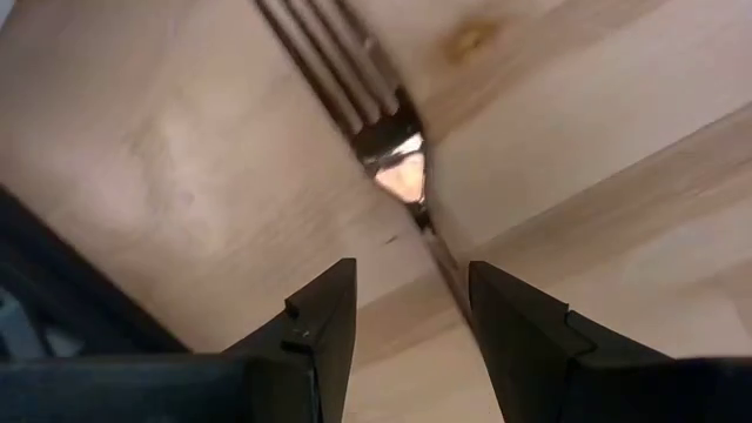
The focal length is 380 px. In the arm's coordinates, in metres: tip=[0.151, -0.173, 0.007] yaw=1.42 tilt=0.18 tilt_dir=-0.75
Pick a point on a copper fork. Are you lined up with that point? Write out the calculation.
Copper fork: pixel (378, 112)
Where the gripper would land: (416, 232)
Gap right in the image: about -0.012 m
Gap up in the image: about 0.042 m
Image right, in the arm's axes = (cos(yaw), sin(yaw)) = (cos(1.42), sin(1.42)) = (0.150, 0.989)
Image up, in the arm's axes = (-sin(yaw), cos(yaw)) = (-0.989, 0.150)
Move = gap right * image right + gap up * image up = -0.012 * (0.150, 0.989) + 0.042 * (-0.989, 0.150) = (-0.043, -0.006) m
New position = tip + move = (0.151, -0.173) + (-0.043, -0.006) = (0.108, -0.179) m
Distance to move = sqrt((-0.043)^2 + (-0.006)^2) = 0.043 m
Lined up (within 0.02 m)? 0.043 >= 0.02, so no
